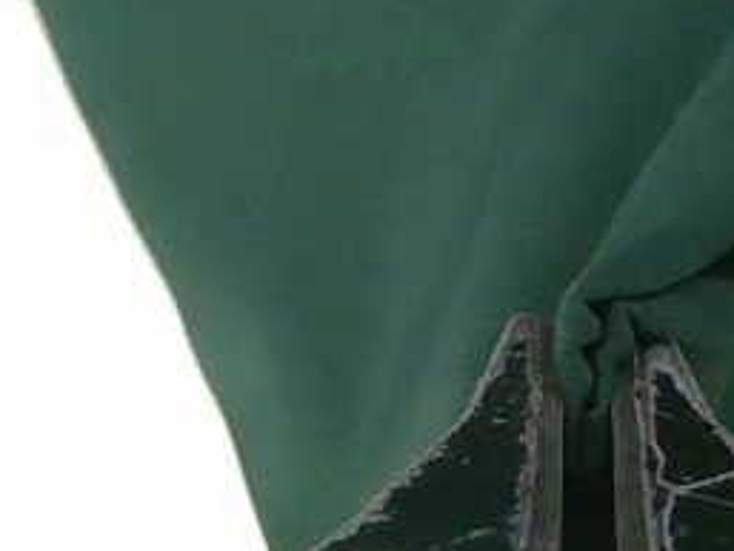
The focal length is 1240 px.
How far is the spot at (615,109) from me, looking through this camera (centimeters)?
About 20.8 centimeters from the camera.

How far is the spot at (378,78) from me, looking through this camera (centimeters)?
About 24.3 centimeters from the camera.

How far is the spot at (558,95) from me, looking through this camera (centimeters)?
About 21.6 centimeters from the camera.

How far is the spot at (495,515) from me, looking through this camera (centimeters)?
About 8.6 centimeters from the camera.

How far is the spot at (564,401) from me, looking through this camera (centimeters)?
About 11.1 centimeters from the camera.

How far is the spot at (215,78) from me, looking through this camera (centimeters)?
About 26.8 centimeters from the camera.

